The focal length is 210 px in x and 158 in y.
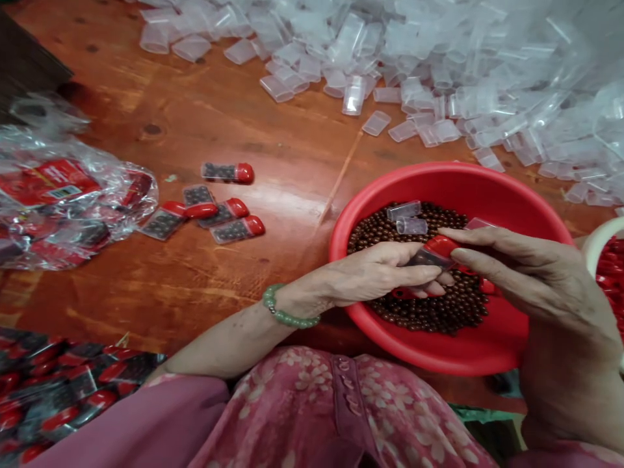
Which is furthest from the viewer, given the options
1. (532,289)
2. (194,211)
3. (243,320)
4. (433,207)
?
(433,207)

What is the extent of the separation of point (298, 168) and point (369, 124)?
0.18 meters

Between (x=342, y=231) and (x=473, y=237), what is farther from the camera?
(x=342, y=231)

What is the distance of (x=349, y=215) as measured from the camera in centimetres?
23.2

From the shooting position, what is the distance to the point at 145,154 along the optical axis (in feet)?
1.14

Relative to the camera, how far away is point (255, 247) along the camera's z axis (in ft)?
1.08

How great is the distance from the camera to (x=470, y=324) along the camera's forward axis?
0.886 ft

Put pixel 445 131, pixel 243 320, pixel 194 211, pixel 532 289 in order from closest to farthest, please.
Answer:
pixel 532 289
pixel 243 320
pixel 194 211
pixel 445 131

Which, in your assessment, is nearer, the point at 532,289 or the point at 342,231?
the point at 532,289

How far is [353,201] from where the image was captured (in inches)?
9.21

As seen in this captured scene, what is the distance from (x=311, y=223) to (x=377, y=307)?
0.19 meters

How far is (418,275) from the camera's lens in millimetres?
158

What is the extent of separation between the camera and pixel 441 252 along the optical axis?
0.16 meters

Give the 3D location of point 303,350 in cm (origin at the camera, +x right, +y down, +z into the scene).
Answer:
(-1.0, 19.5, 26.6)

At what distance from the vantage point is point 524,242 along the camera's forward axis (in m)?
0.13

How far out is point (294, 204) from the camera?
34.5cm

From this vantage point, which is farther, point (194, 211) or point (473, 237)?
point (194, 211)

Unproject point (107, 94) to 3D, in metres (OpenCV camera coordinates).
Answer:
(-0.303, -0.276, 0.354)

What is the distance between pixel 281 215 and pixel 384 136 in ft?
0.92

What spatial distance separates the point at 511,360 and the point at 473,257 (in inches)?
7.56

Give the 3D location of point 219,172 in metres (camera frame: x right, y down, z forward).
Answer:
(-0.139, -0.125, 0.340)

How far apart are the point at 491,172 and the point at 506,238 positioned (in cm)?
18.8

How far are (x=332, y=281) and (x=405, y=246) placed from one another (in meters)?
0.07
